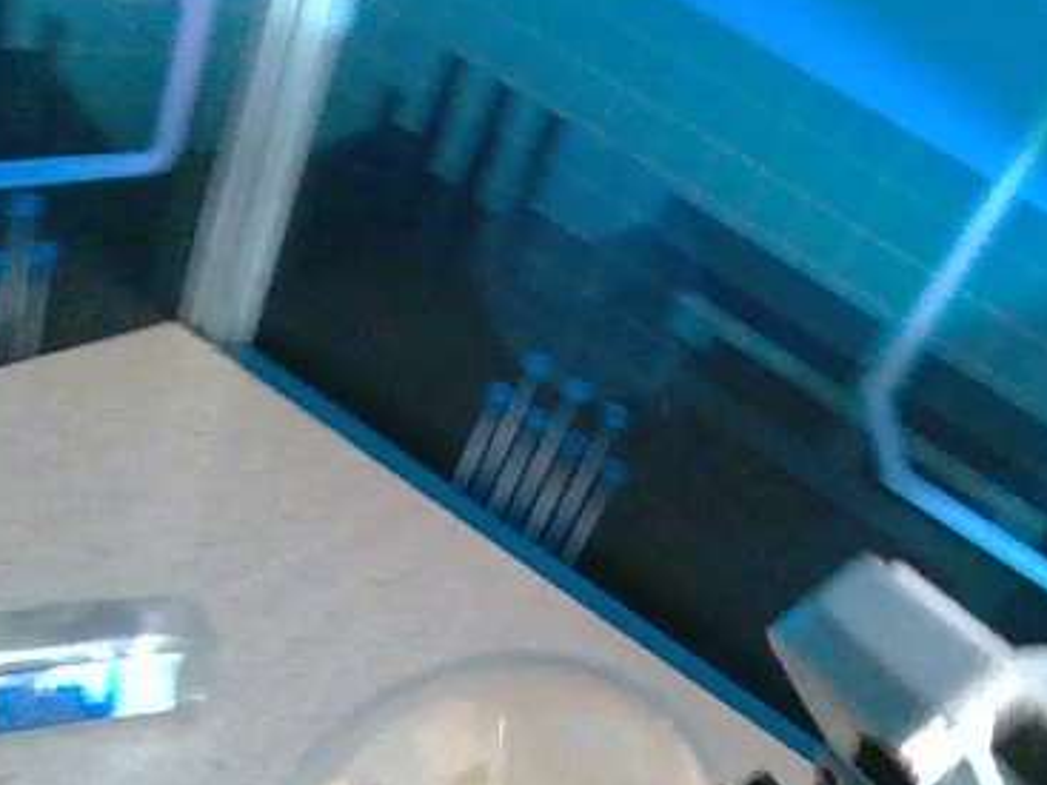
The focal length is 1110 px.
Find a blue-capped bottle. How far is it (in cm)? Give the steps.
Pixel: (89, 660)
Edges: (25, 608), (33, 728)
Size in pixels = sqrt((33 - 25)^2 + (728 - 608)^2) = 120 px
True size ≈ 5.9 cm
Depth = focal length * true size / size in pixels = 1110 * 5.9 / 120 = 54.6 cm
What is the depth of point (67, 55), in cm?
68.0
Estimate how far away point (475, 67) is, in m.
0.781
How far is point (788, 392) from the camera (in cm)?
77.3
